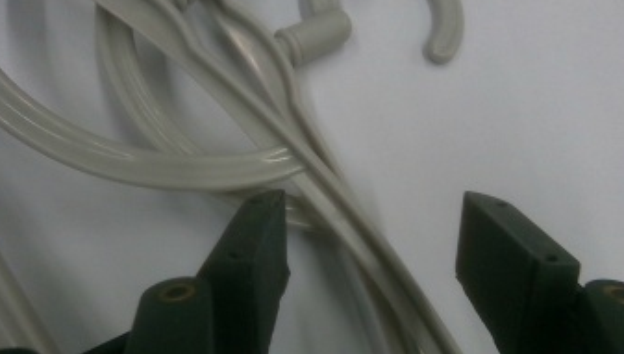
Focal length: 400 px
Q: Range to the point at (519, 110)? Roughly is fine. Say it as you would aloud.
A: sixteen centimetres
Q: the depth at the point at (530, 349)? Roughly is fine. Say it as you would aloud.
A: seven centimetres
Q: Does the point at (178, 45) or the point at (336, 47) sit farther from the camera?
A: the point at (336, 47)
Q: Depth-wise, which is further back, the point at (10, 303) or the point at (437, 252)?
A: the point at (437, 252)
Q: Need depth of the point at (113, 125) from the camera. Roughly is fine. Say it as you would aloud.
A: thirteen centimetres
